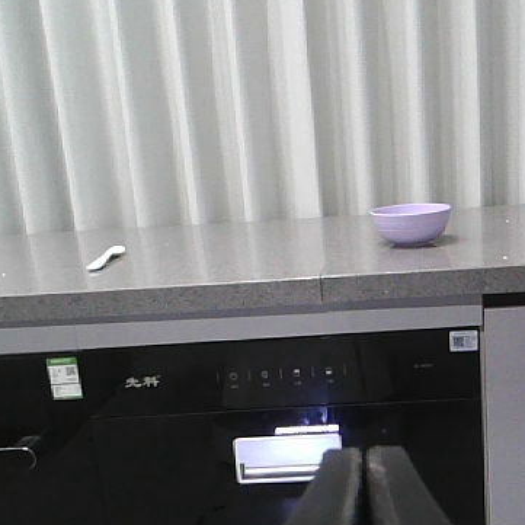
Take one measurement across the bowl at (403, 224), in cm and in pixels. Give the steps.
Actual span ≈ 11.1 cm
Opposite edges: (375, 224), (445, 224)
Span in pixels = 445 - 375 = 70 px
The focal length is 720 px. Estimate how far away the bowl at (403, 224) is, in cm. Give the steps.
Distance from the camera = focal length * actual span / span in pixels = 720 * 11.1 / 70 = 114.2 cm
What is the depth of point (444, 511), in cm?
110.3
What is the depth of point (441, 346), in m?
1.029
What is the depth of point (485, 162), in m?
1.571
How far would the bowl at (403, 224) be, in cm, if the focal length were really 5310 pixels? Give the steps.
Distance from the camera = focal length * actual span / span in pixels = 5310 * 11.1 / 70 = 842.0 cm
